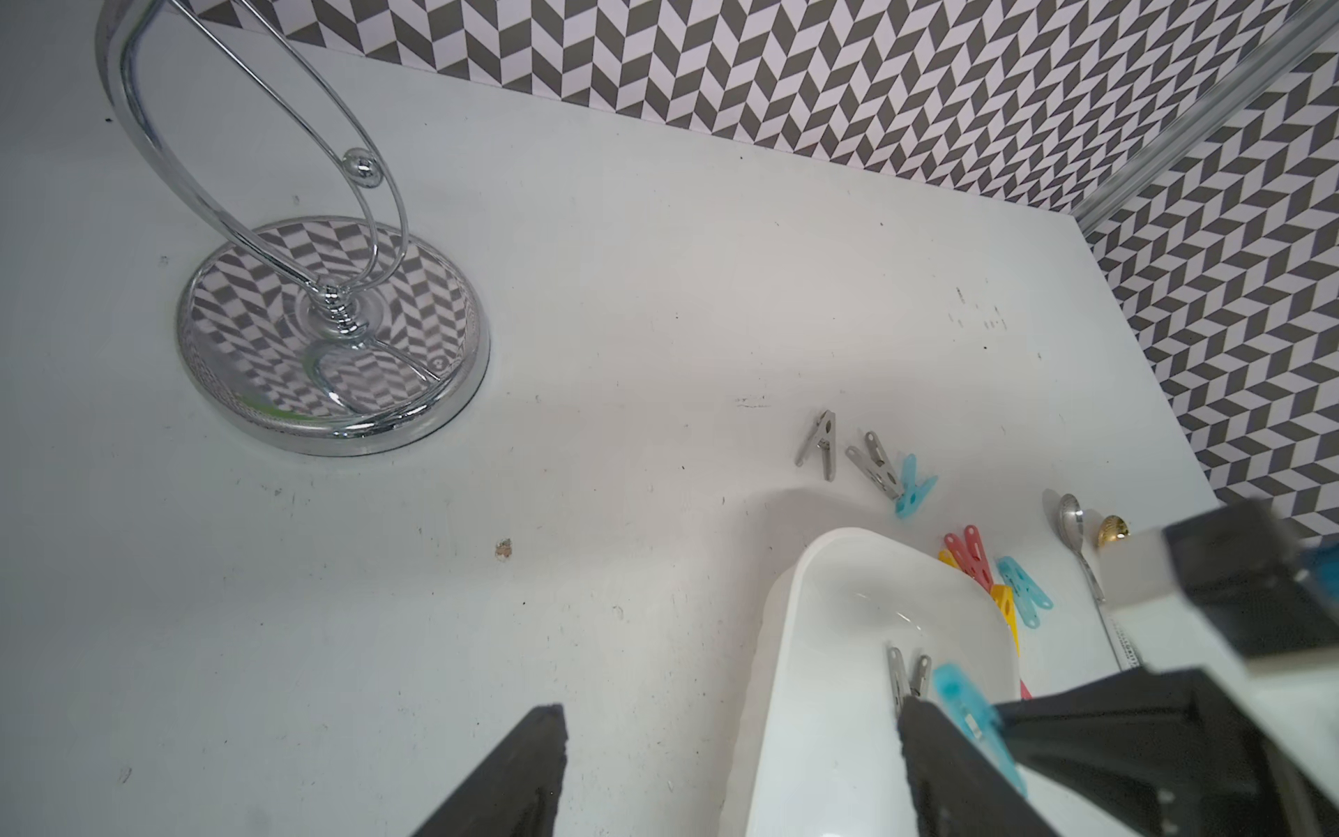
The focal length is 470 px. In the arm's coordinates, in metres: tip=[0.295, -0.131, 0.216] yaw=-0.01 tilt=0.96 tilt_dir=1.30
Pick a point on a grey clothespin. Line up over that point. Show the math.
Grey clothespin: at (820, 437)
Going straight down, the gripper lands at: (585, 698)
Error right in the image ≈ 0.170 m
Error up in the image ≈ 0.179 m
Image right, in the arm's axes = (cos(yaw), sin(yaw)) = (cos(-0.01), sin(-0.01)) = (1.000, -0.010)
Image up, in the arm's axes = (-sin(yaw), cos(yaw)) = (0.010, 1.000)
Move = error right × image right + error up × image up = 0.170 × (1.000, -0.010) + 0.179 × (0.010, 1.000) = (0.172, 0.177) m
New position = tip + move = (0.295, -0.131) + (0.172, 0.177) = (0.467, 0.046) m
Length of the move = √(0.172² + 0.177²) = 0.247 m
Lined up to begin with (within 0.02 m)? 0.247 ≥ 0.02, so no
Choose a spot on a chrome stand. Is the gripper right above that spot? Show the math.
Chrome stand: at (332, 329)
Going straight down, the gripper lands at: (585, 698)
Error right in the image ≈ -0.171 m
Error up in the image ≈ 0.186 m
Image right, in the arm's axes = (cos(yaw), sin(yaw)) = (cos(-0.01), sin(-0.01)) = (1.000, -0.010)
Image up, in the arm's axes = (-sin(yaw), cos(yaw)) = (0.010, 1.000)
Move = error right × image right + error up × image up = -0.171 × (1.000, -0.010) + 0.186 × (0.010, 1.000) = (-0.169, 0.188) m
New position = tip + move = (0.295, -0.131) + (-0.169, 0.188) = (0.126, 0.057) m
Length of the move = √((-0.169)² + 0.188²) = 0.253 m
Lined up (within 0.02 m)? 0.253 ≥ 0.02, so no
